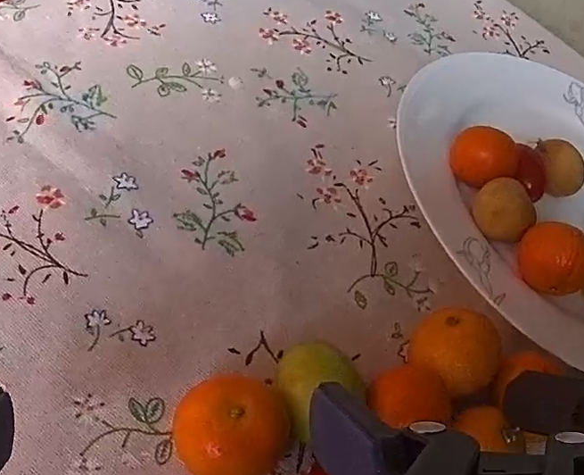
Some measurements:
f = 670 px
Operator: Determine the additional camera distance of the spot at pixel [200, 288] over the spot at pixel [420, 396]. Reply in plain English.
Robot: In this image, the spot at pixel [200, 288] is behind the spot at pixel [420, 396] by roughly 30 mm.
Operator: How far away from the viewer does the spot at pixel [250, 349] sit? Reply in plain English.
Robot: The depth at the spot at pixel [250, 349] is 220 mm.
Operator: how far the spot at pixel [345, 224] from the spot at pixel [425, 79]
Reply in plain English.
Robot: Measured point to point, the spot at pixel [345, 224] and the spot at pixel [425, 79] are 103 mm apart.
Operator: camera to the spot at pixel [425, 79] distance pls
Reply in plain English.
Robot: From the lens, the spot at pixel [425, 79] is about 325 mm away.
